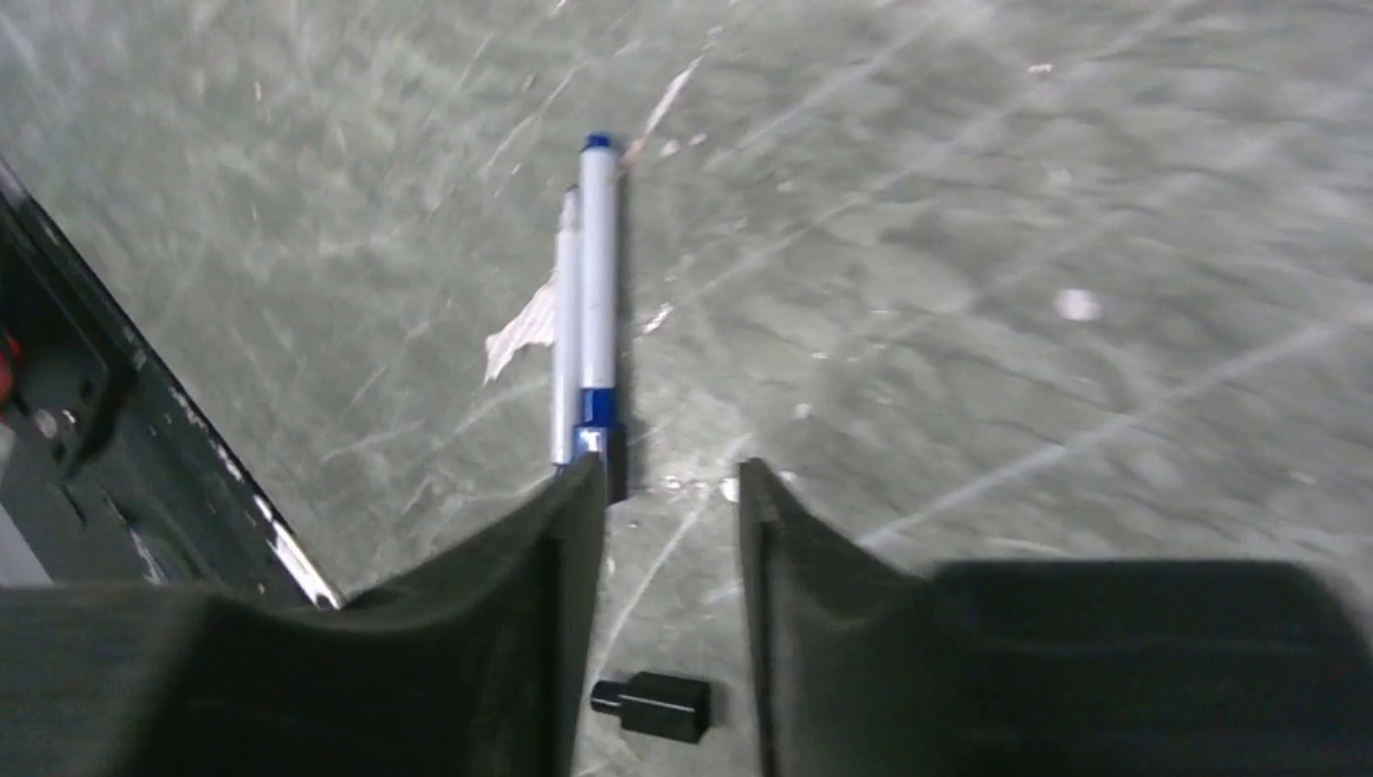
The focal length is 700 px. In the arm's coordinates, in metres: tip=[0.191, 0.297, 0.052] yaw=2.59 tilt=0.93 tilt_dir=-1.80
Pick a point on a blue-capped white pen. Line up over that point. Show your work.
Blue-capped white pen: at (598, 433)
Going straight down, the gripper lands at: (744, 453)
Offset right in the image ~ -0.040 m
Offset up in the image ~ 0.005 m
Image right, in the arm's axes = (cos(yaw), sin(yaw)) = (cos(2.59), sin(2.59)) = (-0.852, 0.524)
Image up, in the arm's axes = (-sin(yaw), cos(yaw)) = (-0.524, -0.852)
Move = offset right * image right + offset up * image up = -0.040 * (-0.852, 0.524) + 0.005 * (-0.524, -0.852) = (0.031, -0.025) m
Target = tip + move = (0.191, 0.297) + (0.031, -0.025) = (0.222, 0.272) m
Distance to move = sqrt(0.031**2 + (-0.025)**2) = 0.040 m
Lined up before the move (within 0.02 m)? 0.040 >= 0.02, so no
